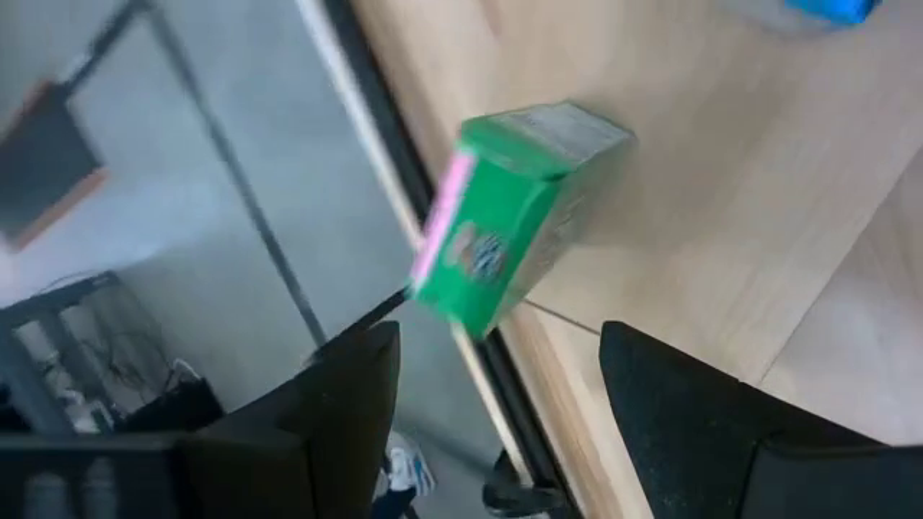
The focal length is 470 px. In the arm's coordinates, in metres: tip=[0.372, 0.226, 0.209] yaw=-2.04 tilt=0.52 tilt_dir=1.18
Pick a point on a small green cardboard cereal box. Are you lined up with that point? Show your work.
Small green cardboard cereal box: at (504, 216)
Spot straight below the gripper: (644, 191)
Error right in the picture ≈ -0.021 m
Error up in the picture ≈ 0.017 m (as if seen from straight overhead; perspective puts the point's pixel below the landing spot)
Picture right, in the arm's axes = (cos(yaw), sin(yaw)) = (cos(-2.04), sin(-2.04)) = (-0.452, -0.892)
Picture up, in the arm's axes = (-sin(yaw), cos(yaw)) = (0.892, -0.452)
Move = error right * picture right + error up * picture up = -0.021 * (-0.452, -0.892) + 0.017 * (0.892, -0.452) = (0.025, 0.011) m
Target = tip + move = (0.372, 0.226) + (0.025, 0.011) = (0.397, 0.237) m
Length of the move = sqrt(0.025^2 + 0.011^2) = 0.027 m
Lined up (within 0.02 m)? 0.027 >= 0.02, so no
